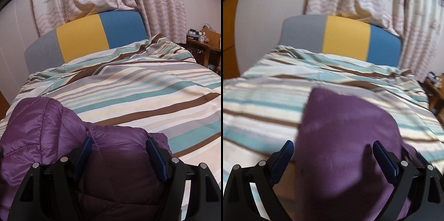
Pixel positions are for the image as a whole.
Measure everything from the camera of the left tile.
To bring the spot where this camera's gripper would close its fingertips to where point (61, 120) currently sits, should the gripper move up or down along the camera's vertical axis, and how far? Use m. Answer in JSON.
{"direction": "up", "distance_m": 0.027}

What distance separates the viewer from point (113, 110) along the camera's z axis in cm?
19.9

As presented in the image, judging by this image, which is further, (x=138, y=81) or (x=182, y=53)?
(x=182, y=53)

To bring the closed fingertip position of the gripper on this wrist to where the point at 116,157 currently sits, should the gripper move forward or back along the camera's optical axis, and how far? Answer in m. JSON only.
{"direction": "back", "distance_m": 0.019}

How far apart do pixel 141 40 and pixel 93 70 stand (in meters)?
0.724

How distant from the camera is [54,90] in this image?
13.35 inches

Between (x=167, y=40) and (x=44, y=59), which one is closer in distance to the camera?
(x=167, y=40)

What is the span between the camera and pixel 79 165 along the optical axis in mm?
79

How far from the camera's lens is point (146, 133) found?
0.130 metres

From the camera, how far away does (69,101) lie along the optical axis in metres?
0.258

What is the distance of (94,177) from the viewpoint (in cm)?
8.9

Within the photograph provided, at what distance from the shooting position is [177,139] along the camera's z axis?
12.5 centimetres

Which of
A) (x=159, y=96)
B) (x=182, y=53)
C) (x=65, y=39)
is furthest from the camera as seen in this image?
(x=65, y=39)

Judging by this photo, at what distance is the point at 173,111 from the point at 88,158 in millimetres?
157

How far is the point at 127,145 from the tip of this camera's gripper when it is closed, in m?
0.012

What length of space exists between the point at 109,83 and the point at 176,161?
0.787 ft

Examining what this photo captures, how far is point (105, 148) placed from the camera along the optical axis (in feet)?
0.395

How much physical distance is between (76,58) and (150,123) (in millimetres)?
806

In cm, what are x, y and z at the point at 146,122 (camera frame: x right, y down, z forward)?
(5.8, 2.0, 16.0)

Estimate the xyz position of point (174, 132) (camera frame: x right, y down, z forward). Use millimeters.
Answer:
(96, 33, 133)

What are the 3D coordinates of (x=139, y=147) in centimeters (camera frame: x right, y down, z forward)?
(3.4, 4.4, 11.6)

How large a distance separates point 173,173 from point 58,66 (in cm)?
93.2

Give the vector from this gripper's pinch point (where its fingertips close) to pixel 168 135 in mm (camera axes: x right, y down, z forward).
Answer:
(73, -4, 6)

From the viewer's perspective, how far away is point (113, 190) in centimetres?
7.8

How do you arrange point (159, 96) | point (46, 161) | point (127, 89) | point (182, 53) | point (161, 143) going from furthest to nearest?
point (182, 53) → point (127, 89) → point (159, 96) → point (161, 143) → point (46, 161)

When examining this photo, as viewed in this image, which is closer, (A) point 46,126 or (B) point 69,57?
(A) point 46,126

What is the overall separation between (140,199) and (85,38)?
3.039ft
